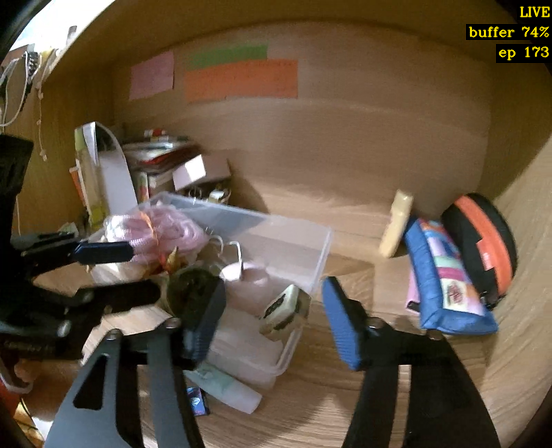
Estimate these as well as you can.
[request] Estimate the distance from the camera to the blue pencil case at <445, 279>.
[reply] I'd estimate 16.2 centimeters.
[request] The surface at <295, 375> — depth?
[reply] I'd say 15.4 centimeters.
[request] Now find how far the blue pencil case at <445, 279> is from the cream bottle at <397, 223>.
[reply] 11.2 centimeters or so.
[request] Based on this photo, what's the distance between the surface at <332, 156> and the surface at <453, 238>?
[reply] It comes to 20.9 centimeters.
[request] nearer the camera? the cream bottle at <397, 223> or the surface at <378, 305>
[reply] That would be the surface at <378, 305>.
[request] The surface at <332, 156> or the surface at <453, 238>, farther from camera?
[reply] The more distant is the surface at <332, 156>.
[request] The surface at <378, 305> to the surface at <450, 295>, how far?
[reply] My estimate is 9.0 centimeters.
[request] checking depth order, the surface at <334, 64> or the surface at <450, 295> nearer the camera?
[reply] The surface at <450, 295>, I think.
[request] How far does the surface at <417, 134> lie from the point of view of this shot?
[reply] It's about 22.8 centimeters away.
